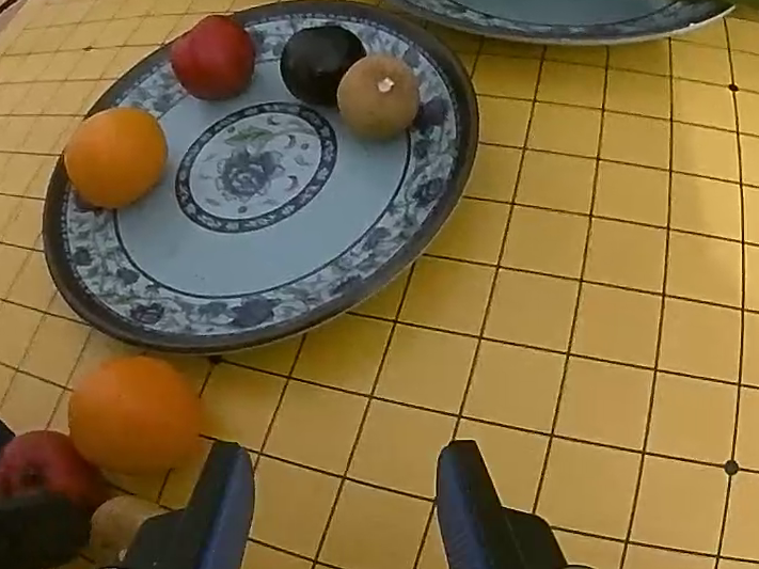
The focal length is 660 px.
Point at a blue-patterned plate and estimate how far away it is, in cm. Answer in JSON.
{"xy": [272, 222], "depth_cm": 20.0}
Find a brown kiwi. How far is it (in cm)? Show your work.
Location: (379, 87)
Opposite edges: (349, 127), (408, 68)
Size in pixels = √((408 - 349)² + (127 - 68)²) = 83 px
Real size ≈ 2.6 cm
Depth = focal length × real size / size in pixels = 660 × 2.6 / 83 = 20.7 cm
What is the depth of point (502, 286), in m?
0.177
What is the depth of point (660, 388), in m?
0.152
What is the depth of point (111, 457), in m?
0.150
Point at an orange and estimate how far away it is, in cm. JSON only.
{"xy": [112, 159], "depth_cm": 19.6}
